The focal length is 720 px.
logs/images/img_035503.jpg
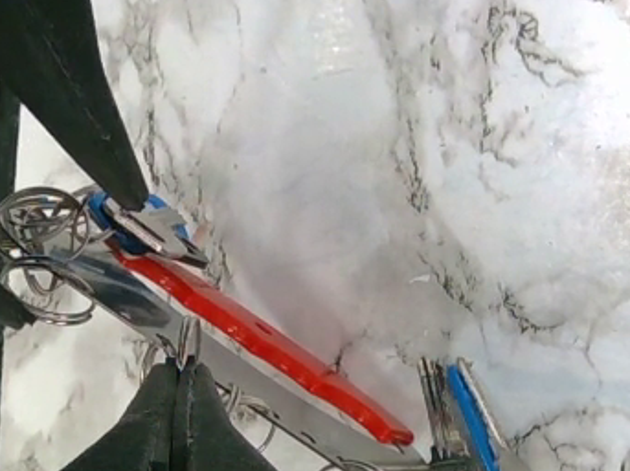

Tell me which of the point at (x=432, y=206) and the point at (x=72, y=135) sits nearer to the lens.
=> point at (x=72, y=135)
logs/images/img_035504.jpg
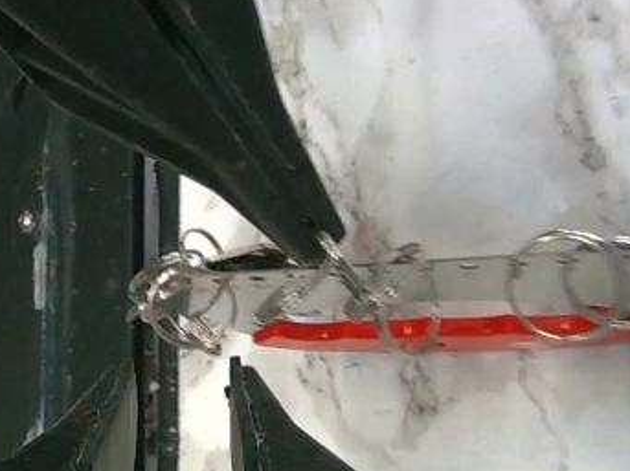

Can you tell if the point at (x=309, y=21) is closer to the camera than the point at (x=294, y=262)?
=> No.
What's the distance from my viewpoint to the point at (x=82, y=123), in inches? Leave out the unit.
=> 14.6
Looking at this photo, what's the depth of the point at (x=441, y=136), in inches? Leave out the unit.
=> 10.4
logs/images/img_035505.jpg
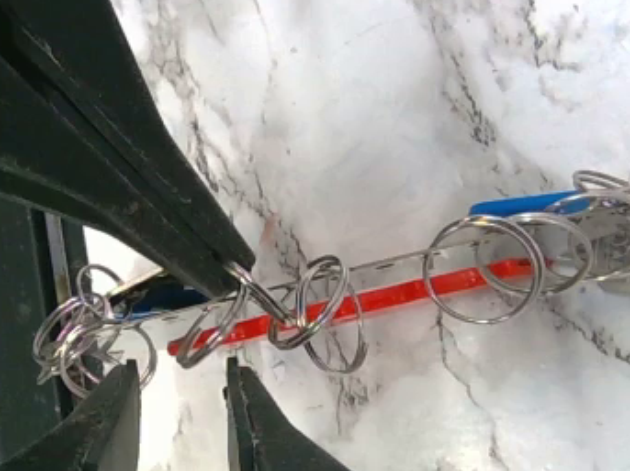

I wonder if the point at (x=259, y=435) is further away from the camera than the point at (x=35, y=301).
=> No.
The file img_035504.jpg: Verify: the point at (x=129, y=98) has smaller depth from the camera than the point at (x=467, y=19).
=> Yes.
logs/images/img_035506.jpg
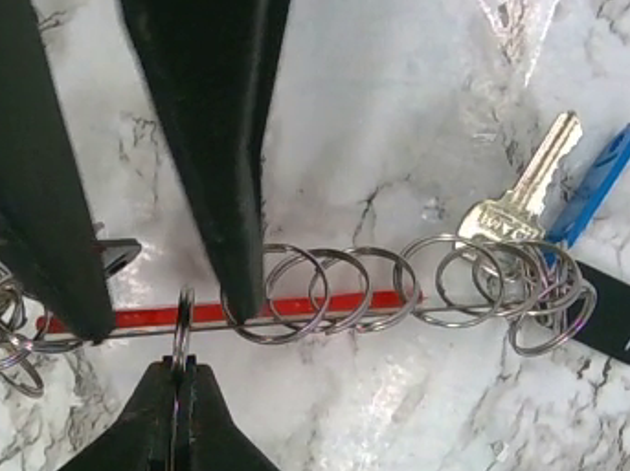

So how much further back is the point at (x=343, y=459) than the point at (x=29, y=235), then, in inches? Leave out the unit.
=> 5.7
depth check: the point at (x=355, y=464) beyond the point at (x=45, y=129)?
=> Yes.
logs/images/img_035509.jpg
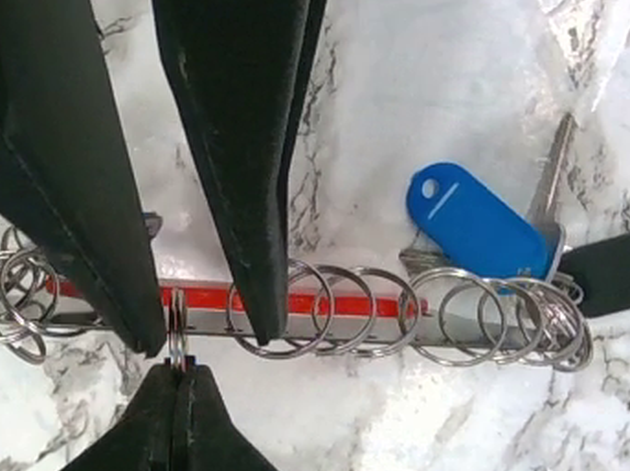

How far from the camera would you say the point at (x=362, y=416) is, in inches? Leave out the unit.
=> 9.8
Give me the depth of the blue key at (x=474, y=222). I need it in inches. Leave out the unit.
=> 8.4
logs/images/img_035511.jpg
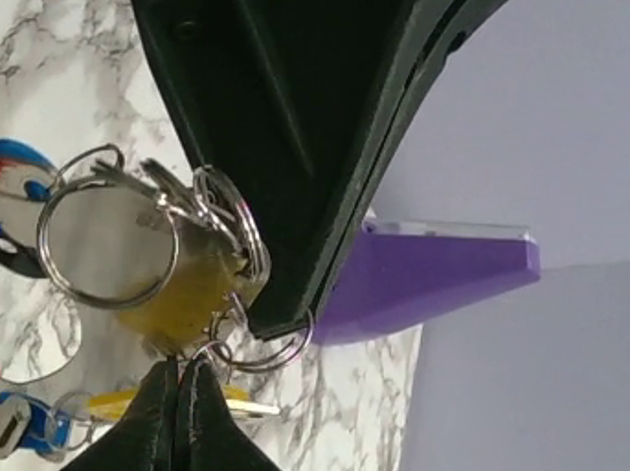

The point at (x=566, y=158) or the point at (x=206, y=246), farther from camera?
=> point at (x=566, y=158)
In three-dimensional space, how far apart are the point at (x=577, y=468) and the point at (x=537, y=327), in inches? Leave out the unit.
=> 7.1
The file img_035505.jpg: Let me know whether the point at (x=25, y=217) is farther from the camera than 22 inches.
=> No.
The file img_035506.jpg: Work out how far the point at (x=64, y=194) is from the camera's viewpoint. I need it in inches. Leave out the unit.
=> 4.7
